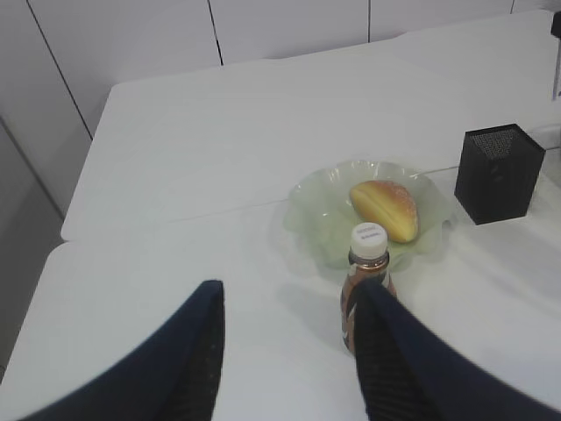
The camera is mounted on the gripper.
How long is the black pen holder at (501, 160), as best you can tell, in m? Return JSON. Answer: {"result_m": 0.132}
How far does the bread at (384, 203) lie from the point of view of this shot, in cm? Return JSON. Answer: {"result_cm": 56.7}
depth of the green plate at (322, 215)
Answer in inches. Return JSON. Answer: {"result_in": 24.8}
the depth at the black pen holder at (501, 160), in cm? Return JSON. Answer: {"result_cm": 52.3}
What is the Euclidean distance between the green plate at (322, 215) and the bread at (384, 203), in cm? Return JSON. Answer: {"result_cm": 10.0}
